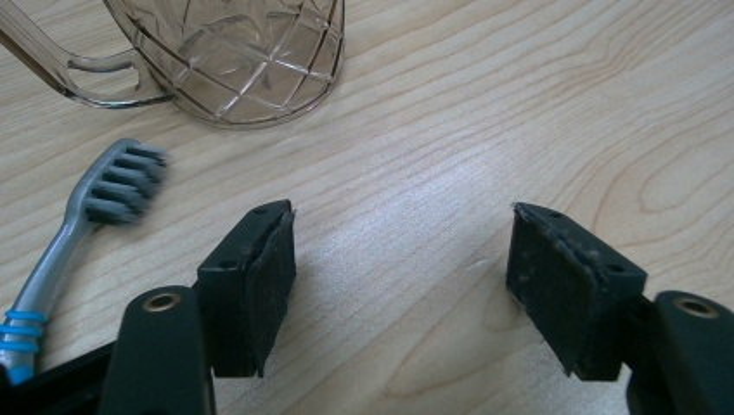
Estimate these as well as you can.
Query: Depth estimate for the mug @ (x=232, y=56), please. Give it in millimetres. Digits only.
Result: 109
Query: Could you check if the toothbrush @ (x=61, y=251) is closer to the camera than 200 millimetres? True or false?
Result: True
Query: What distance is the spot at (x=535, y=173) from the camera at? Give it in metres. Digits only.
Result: 0.125
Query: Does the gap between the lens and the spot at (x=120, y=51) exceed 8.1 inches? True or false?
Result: False
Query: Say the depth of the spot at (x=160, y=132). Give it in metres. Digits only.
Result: 0.132
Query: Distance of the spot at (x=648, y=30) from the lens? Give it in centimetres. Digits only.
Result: 16.4
